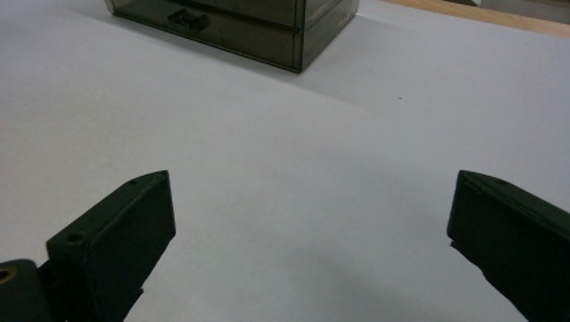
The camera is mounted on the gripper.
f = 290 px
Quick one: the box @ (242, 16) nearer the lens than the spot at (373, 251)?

No.

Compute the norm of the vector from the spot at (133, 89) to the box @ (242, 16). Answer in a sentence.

As the crow flies, the spot at (133, 89) to the box @ (242, 16) is 10.4 cm.

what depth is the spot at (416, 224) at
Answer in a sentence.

The range from the camera to the spot at (416, 224) is 15.4 cm.

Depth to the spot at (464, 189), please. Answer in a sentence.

The spot at (464, 189) appears at a camera distance of 8.2 cm.

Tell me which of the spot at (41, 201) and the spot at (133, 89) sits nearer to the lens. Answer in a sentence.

Depth-wise, of the spot at (41, 201) and the spot at (133, 89), the nearer is the spot at (41, 201).

